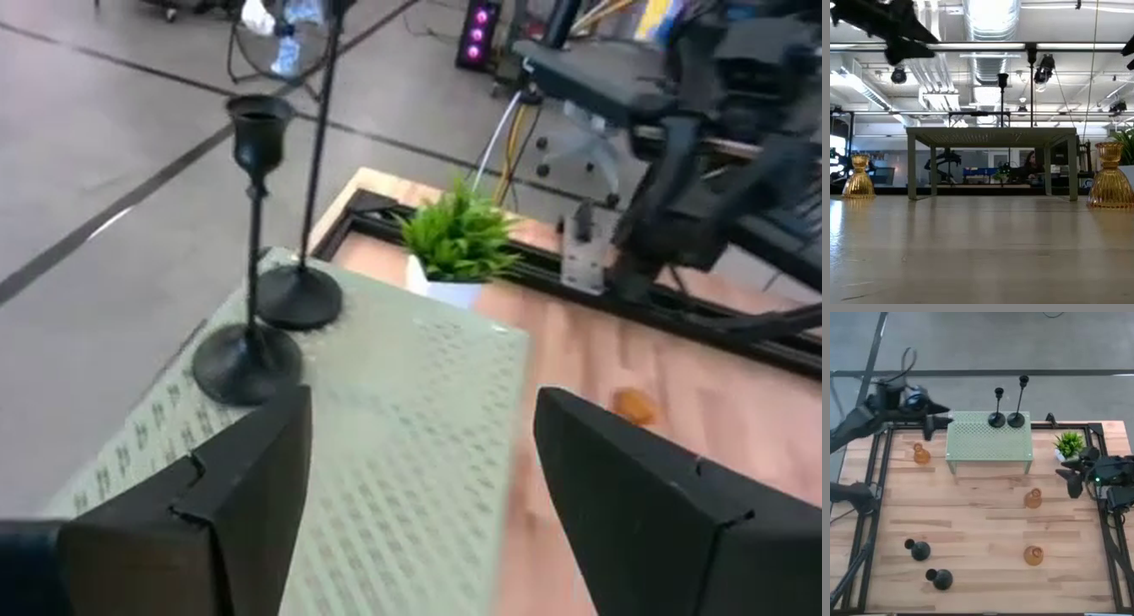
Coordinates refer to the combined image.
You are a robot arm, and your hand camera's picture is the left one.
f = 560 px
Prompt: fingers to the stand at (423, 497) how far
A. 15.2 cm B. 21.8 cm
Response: B. 21.8 cm

